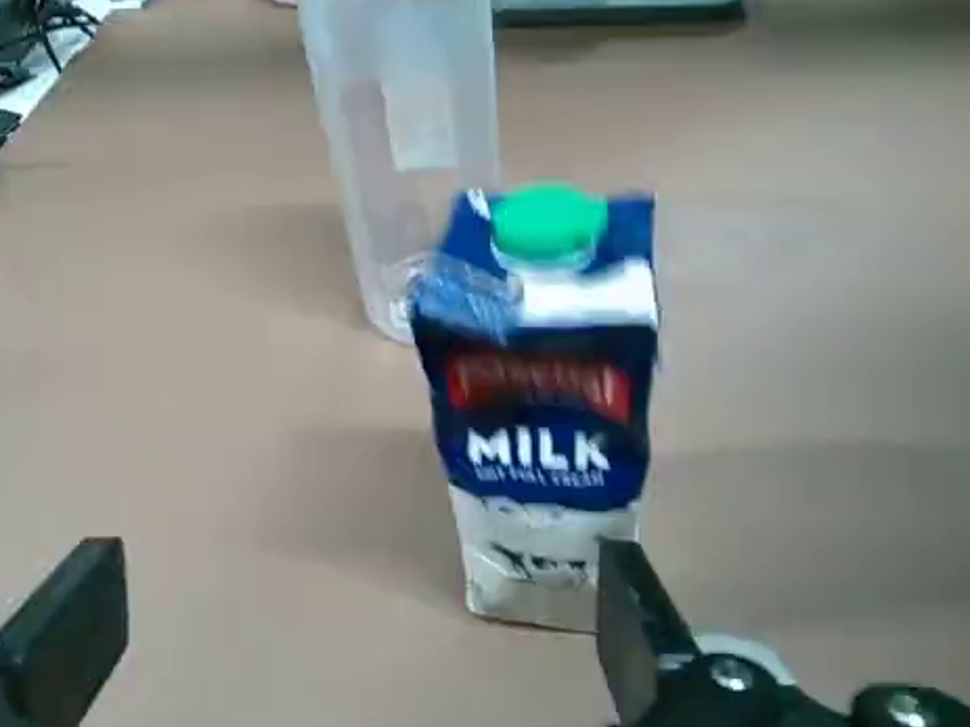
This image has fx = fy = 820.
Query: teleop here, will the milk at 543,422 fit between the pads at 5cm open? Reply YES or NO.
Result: NO
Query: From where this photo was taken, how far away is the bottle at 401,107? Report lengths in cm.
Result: 38.2cm
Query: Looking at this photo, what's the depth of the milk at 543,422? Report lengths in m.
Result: 0.262m
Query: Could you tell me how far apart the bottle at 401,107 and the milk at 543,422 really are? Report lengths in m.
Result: 0.181m
